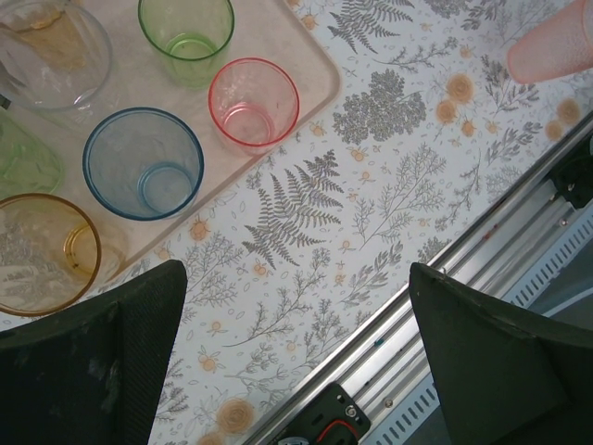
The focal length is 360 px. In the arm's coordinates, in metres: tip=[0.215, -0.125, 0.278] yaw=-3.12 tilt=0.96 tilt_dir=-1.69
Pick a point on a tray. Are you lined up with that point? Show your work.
Tray: pixel (271, 32)
Where the gripper would land if lowered vertically: (250, 258)
Gap right in the picture ≈ 0.021 m
Gap up in the picture ≈ 0.268 m
Picture right, in the arm's axes = (cos(yaw), sin(yaw)) = (cos(-3.12), sin(-3.12)) = (-1.000, -0.022)
Picture up, in the arm's axes = (-sin(yaw), cos(yaw)) = (0.022, -1.000)
Move = gap right · picture right + gap up · picture up = 0.021 · (-1.000, -0.022) + 0.268 · (0.022, -1.000) = (-0.015, -0.268) m
Goal = tip + move = (0.215, -0.125) + (-0.015, -0.268) = (0.200, -0.393) m
Length of the move = √((-0.015)² + (-0.268)²) = 0.268 m
Lined up (within 0.02 m)? 0.268 ≥ 0.02, so no
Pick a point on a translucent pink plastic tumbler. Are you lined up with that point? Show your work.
Translucent pink plastic tumbler: pixel (254, 106)
Where the gripper would land if lowered vertically: (250, 258)
Gap right in the picture ≈ 0.001 m
Gap up in the picture ≈ 0.170 m
Picture right, in the arm's axes = (cos(yaw), sin(yaw)) = (cos(-3.12), sin(-3.12)) = (-1.000, -0.022)
Picture up, in the arm's axes = (-sin(yaw), cos(yaw)) = (0.022, -1.000)
Move = gap right · picture right + gap up · picture up = 0.001 · (-1.000, -0.022) + 0.170 · (0.022, -1.000) = (0.003, -0.170) m
Goal = tip + move = (0.215, -0.125) + (0.003, -0.170) = (0.218, -0.295) m
Length of the move = √(0.003² + (-0.170)²) = 0.170 m
Lined up (within 0.02 m)? 0.170 ≥ 0.02, so no
